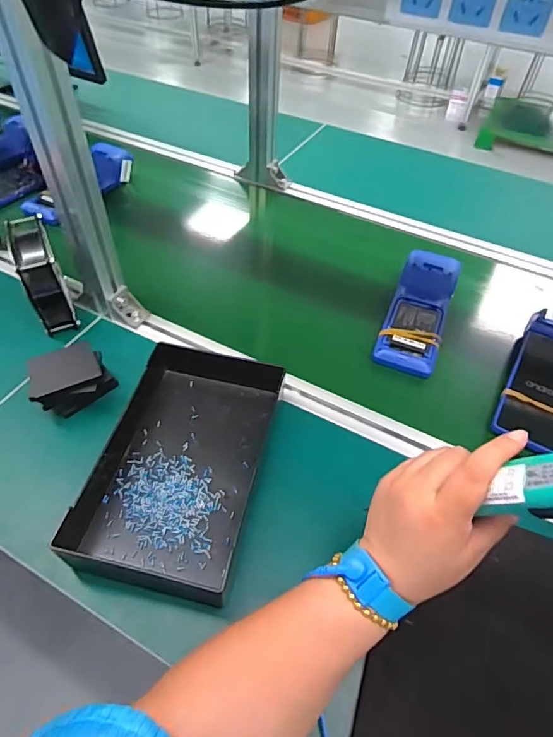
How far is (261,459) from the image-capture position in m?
0.522

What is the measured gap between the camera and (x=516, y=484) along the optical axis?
29.1 centimetres

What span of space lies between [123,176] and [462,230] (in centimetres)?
79.3

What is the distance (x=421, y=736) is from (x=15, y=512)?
439 mm

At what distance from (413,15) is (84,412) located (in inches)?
20.73

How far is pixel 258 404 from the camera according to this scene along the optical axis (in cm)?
57.0

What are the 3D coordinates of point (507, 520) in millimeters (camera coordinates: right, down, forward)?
(165, 109, 333)

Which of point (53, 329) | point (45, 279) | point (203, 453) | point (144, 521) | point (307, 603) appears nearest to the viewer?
point (307, 603)

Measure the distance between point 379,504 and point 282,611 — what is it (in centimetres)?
10.8

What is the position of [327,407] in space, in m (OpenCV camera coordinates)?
(0.064, 0.048, 0.582)

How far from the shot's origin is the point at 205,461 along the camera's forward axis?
516 mm

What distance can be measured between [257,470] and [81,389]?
22.0cm

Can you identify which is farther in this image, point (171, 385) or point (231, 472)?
point (171, 385)

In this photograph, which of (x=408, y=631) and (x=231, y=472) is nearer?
(x=408, y=631)

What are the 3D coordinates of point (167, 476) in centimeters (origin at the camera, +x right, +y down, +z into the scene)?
(-11.7, 11.6, 50.2)

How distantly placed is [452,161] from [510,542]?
3.001 ft

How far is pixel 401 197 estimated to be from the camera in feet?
3.679

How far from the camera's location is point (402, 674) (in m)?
0.391

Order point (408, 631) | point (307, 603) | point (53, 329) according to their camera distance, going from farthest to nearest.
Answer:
point (53, 329) → point (408, 631) → point (307, 603)

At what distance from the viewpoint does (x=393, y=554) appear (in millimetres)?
345

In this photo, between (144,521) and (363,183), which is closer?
(144,521)

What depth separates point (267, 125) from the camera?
848 millimetres

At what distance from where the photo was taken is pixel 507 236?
1.116 meters
